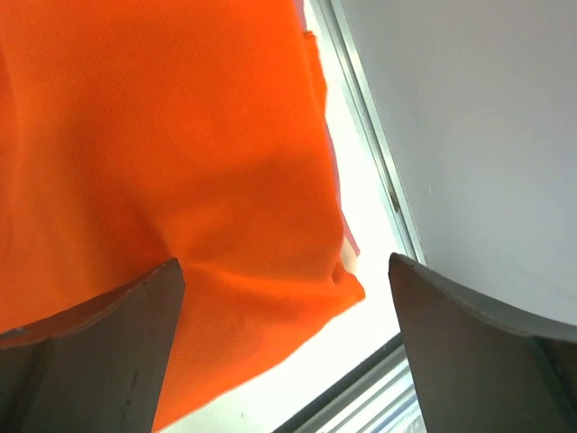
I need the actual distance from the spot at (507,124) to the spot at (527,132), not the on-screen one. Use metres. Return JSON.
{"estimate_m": 0.014}
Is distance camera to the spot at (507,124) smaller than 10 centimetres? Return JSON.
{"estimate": false}
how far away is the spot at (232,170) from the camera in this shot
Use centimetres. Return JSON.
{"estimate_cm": 16.5}
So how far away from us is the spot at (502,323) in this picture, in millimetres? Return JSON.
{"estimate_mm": 76}
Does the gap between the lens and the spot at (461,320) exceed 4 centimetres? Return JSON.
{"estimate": true}
